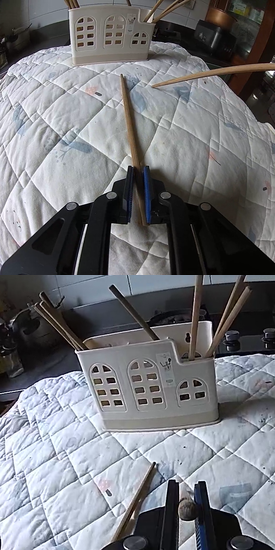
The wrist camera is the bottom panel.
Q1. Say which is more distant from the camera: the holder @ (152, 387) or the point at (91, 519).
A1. The holder @ (152, 387)

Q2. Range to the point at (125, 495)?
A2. 333 mm

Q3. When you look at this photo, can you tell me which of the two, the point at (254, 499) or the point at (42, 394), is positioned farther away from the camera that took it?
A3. The point at (42, 394)

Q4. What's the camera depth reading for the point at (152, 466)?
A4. 361 mm

